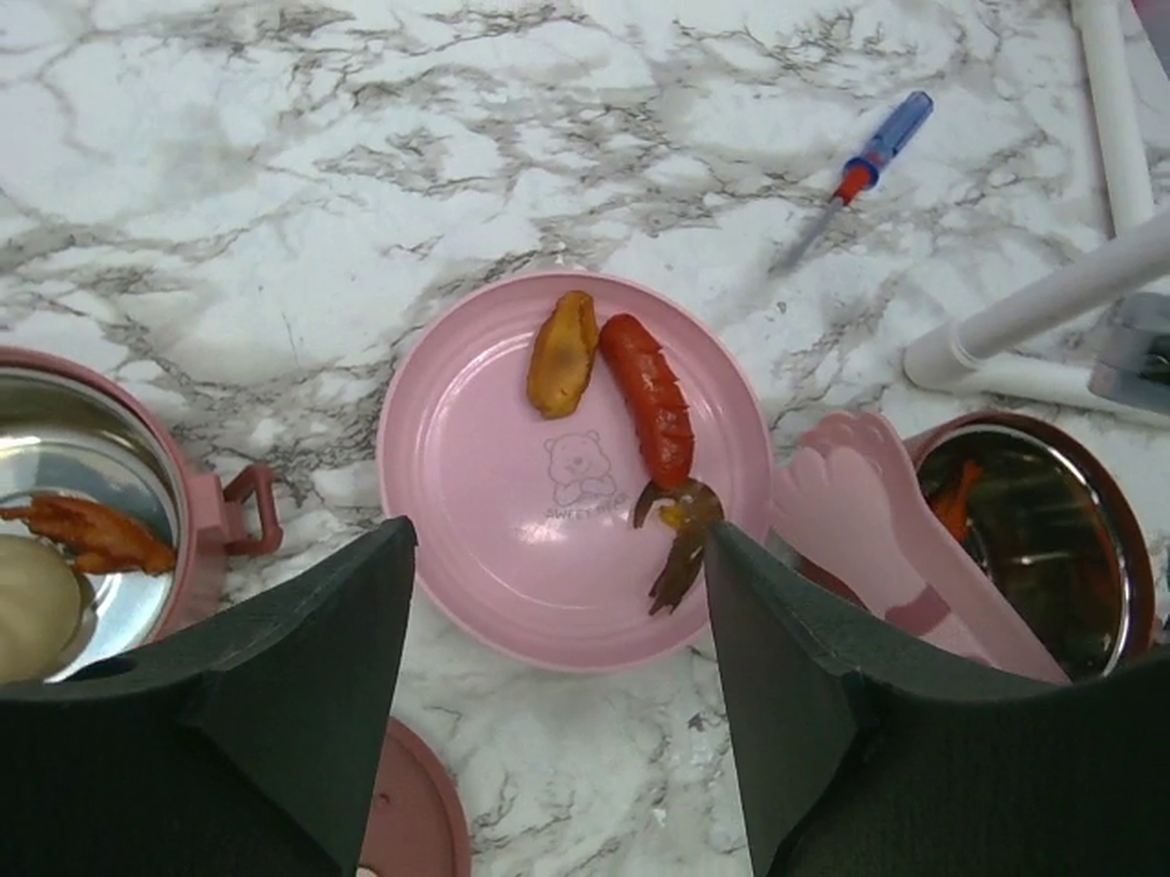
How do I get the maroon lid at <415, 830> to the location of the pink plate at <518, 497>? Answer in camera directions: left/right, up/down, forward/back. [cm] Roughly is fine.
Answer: right by 4cm, up by 14cm, forward by 6cm
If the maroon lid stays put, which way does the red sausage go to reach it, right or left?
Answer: left
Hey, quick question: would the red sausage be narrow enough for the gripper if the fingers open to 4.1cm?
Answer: yes
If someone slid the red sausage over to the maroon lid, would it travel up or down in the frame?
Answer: down
